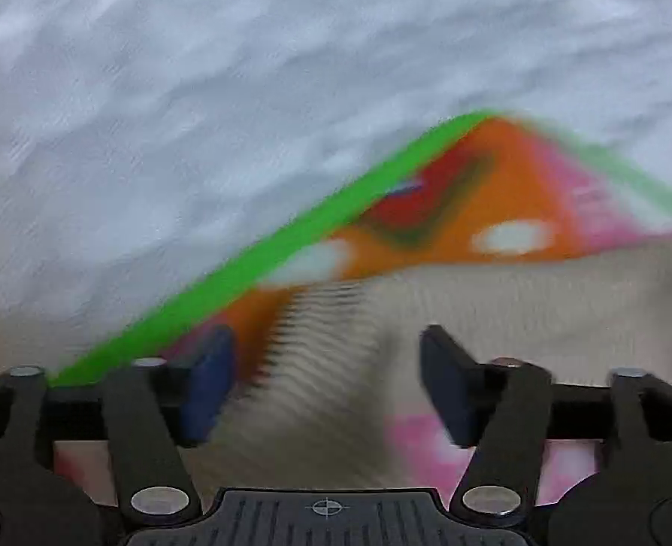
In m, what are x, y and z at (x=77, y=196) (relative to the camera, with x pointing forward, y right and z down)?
(0.210, -0.105, -0.029)

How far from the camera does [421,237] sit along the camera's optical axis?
0.240m

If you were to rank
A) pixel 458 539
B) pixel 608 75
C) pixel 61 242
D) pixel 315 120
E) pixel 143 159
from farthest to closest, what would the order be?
pixel 608 75 > pixel 315 120 > pixel 143 159 > pixel 61 242 > pixel 458 539

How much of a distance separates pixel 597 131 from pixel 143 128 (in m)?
0.288

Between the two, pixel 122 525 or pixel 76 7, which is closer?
pixel 122 525

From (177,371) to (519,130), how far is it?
0.256 meters

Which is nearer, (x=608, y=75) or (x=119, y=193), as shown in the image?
(x=119, y=193)

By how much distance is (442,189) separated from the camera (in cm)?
25.7

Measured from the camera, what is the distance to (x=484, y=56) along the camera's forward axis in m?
0.337

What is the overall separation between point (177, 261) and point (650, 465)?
0.181 metres

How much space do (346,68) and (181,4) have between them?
0.318 feet

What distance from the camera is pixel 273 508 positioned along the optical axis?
64 millimetres

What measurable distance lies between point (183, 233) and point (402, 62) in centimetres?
17.1

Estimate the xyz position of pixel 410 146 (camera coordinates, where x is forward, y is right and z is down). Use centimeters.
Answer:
(26.2, 3.6, -6.0)

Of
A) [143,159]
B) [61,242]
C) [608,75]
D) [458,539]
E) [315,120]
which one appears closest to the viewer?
[458,539]

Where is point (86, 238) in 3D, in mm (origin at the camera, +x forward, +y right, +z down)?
(203, -96, -11)

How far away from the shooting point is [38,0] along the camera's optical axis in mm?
239

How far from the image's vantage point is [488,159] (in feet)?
0.914

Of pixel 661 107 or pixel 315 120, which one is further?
pixel 661 107

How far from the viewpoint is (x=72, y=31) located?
23.9 cm

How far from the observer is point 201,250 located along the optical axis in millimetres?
217

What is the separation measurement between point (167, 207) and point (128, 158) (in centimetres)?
3.0

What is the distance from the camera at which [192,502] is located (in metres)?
0.065
